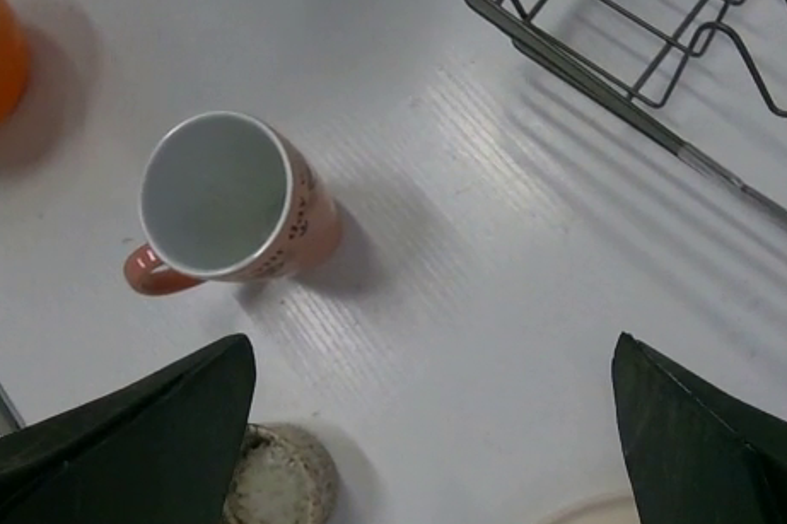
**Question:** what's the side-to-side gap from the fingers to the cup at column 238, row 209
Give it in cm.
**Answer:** 9.5 left

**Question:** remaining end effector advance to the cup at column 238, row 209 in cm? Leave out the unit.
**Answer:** 13.7

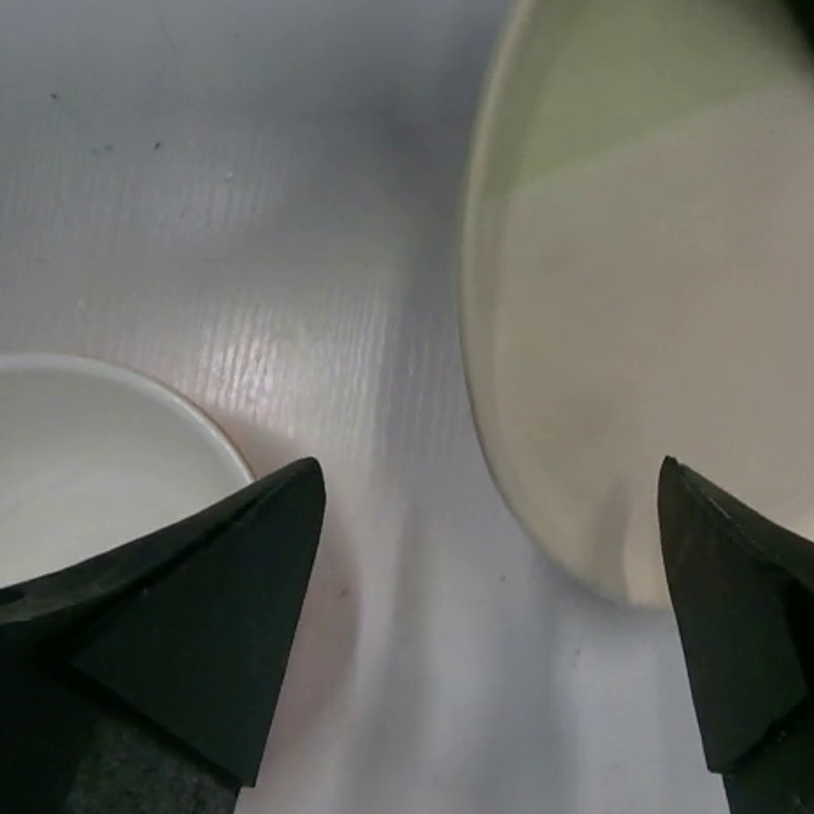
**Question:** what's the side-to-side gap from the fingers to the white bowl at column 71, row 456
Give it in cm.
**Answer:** 11.3 left

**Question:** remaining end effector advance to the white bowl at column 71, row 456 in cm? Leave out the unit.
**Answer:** 2.2

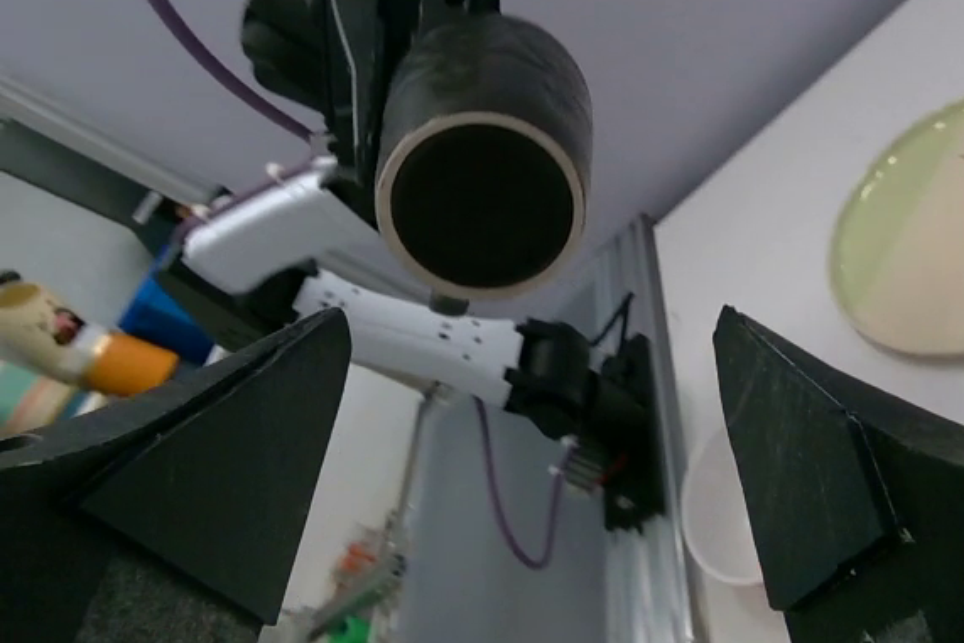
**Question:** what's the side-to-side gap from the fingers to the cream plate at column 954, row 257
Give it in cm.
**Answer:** 27.6 right

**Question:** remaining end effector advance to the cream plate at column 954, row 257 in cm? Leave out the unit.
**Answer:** 20.0

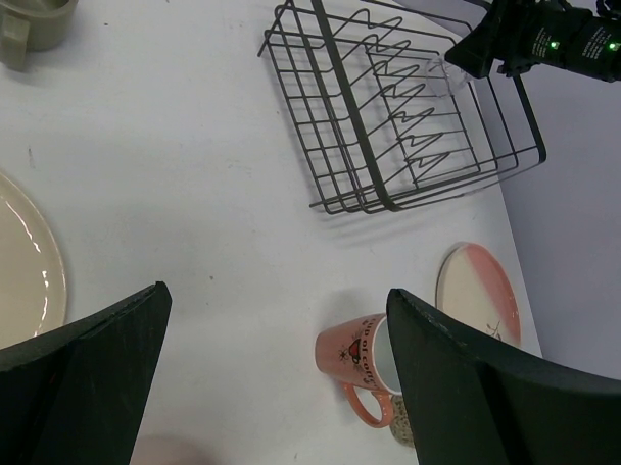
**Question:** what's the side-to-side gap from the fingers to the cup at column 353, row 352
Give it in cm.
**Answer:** 5.7 right

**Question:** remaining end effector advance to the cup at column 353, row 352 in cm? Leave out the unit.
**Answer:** 6.8

